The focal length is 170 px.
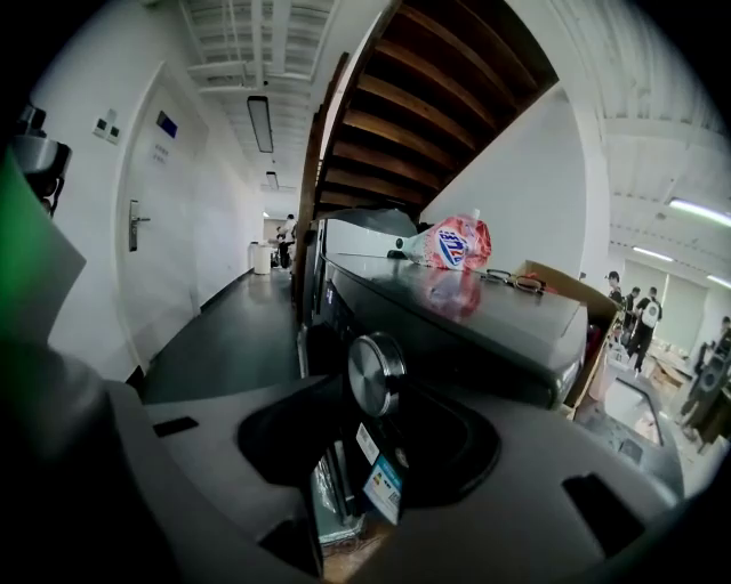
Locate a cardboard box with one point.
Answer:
[571,291]

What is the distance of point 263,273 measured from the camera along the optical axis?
4055mm

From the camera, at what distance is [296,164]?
296.1 cm

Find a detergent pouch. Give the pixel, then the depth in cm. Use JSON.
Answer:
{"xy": [451, 245], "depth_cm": 46.7}

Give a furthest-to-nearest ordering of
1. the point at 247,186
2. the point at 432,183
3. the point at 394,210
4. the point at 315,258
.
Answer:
the point at 247,186 > the point at 432,183 > the point at 315,258 > the point at 394,210

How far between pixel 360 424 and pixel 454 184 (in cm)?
202.4

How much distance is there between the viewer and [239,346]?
125.6cm

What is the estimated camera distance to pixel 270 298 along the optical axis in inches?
96.55

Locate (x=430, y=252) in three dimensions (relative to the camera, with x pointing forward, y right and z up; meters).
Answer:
(0.496, 0.193, 0.119)

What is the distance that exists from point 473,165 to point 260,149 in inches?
109.61

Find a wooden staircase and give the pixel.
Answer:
[434, 104]

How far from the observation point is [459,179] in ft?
4.604

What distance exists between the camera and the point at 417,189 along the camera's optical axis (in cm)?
174.9

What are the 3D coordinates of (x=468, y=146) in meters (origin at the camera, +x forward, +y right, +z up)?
(1.107, 0.903, 1.283)

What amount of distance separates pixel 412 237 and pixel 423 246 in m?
0.080

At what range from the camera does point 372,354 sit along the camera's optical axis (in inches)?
4.54

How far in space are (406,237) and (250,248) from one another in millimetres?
4339

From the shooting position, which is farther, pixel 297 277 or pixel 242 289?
pixel 242 289

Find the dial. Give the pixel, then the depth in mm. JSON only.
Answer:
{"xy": [376, 373], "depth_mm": 111}

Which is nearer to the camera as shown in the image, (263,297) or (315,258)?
(315,258)

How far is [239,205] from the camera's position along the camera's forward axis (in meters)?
2.667
